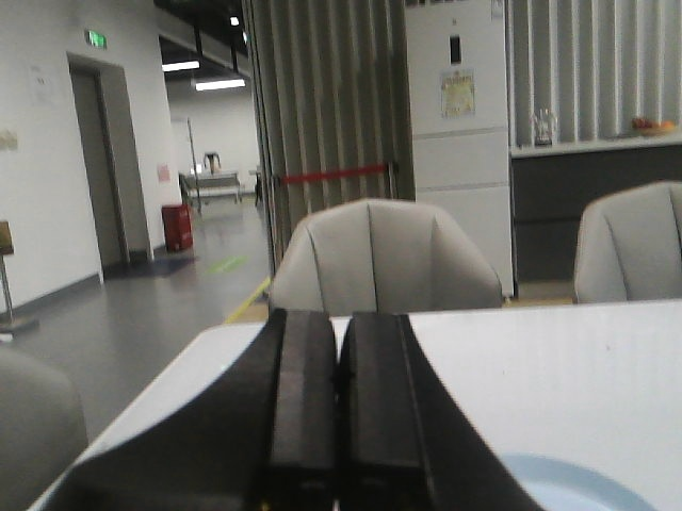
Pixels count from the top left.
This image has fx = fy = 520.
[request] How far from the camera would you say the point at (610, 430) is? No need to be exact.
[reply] About 0.51 m from the camera.
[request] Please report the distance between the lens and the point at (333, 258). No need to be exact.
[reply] Somewhere near 1.18 m.
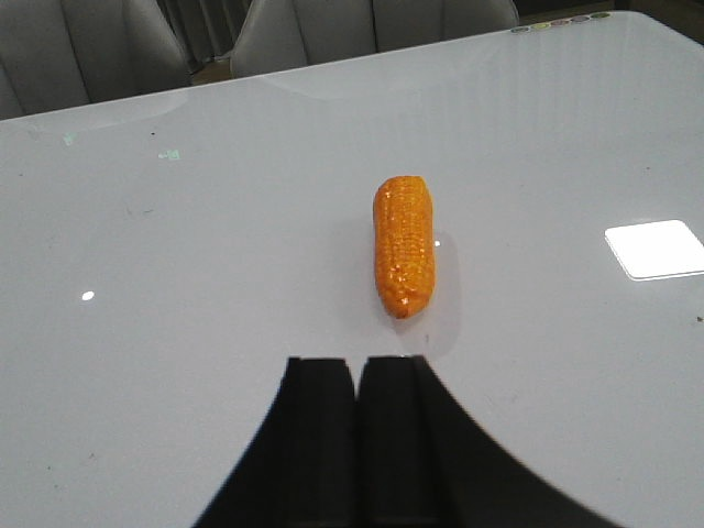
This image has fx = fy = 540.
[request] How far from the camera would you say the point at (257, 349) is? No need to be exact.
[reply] About 0.35 m from the camera.
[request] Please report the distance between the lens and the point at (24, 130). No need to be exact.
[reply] Somewhere near 0.83 m.
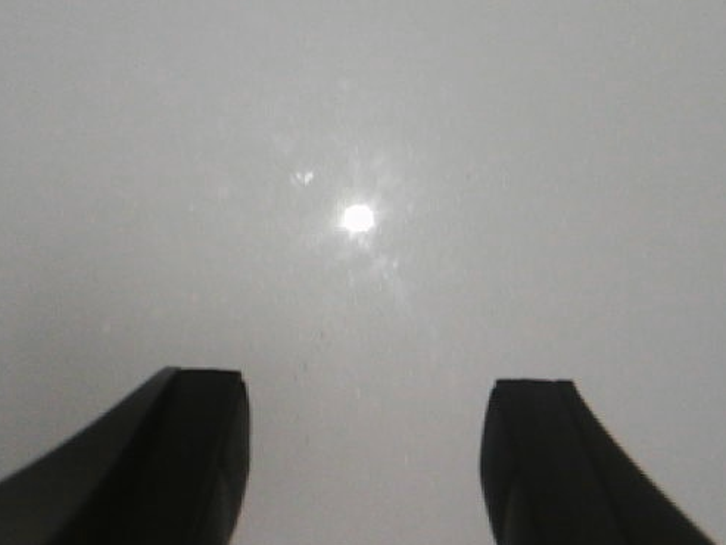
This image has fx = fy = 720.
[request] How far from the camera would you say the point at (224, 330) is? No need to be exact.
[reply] About 0.36 m from the camera.
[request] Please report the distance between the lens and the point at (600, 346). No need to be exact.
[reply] Somewhere near 0.33 m.
